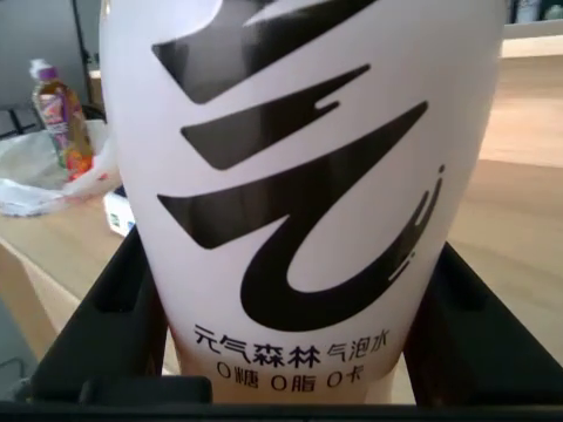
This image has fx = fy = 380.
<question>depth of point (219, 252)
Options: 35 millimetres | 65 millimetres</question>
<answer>65 millimetres</answer>
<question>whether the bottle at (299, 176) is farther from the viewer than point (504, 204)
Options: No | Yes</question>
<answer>No</answer>
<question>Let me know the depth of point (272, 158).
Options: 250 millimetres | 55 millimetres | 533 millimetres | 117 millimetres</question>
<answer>55 millimetres</answer>
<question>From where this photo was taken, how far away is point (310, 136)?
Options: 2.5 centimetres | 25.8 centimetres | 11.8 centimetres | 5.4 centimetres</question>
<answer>5.4 centimetres</answer>
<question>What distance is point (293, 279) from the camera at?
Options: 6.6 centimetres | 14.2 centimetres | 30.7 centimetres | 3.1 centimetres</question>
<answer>6.6 centimetres</answer>
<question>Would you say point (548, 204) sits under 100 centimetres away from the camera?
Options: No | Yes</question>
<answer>Yes</answer>
